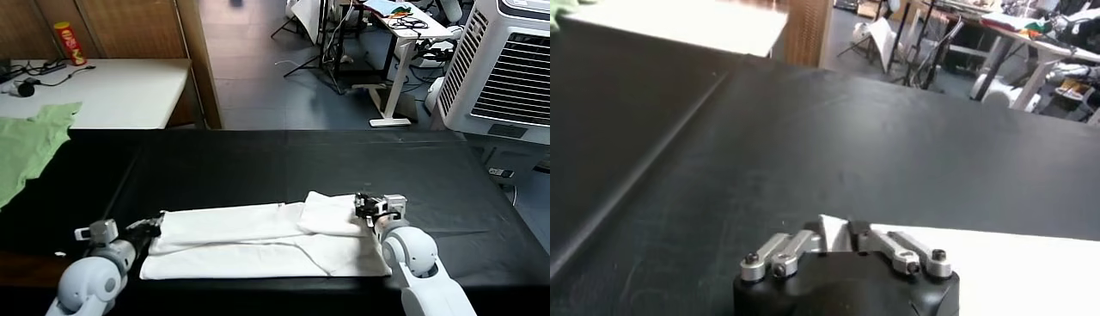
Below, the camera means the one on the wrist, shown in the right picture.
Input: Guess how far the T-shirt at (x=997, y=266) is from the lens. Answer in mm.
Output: The camera is 242mm from the T-shirt at (x=997, y=266).
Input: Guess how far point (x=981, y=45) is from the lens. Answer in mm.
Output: The camera is 3522mm from point (x=981, y=45).
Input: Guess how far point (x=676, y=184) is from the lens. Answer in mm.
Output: The camera is 249mm from point (x=676, y=184).
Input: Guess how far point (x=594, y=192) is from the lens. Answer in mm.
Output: The camera is 226mm from point (x=594, y=192).
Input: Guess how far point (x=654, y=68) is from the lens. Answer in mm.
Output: The camera is 415mm from point (x=654, y=68).
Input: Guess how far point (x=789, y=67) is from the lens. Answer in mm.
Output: The camera is 510mm from point (x=789, y=67).
